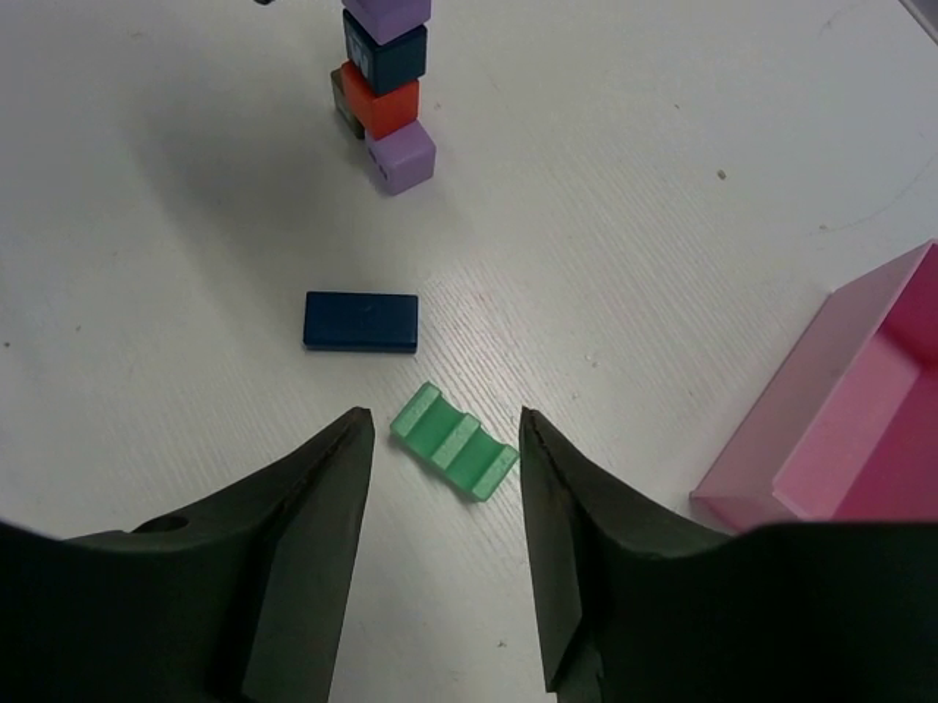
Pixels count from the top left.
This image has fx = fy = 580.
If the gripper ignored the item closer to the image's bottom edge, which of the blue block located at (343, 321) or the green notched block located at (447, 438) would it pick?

the blue block

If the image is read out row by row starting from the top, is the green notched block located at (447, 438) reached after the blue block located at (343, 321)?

yes

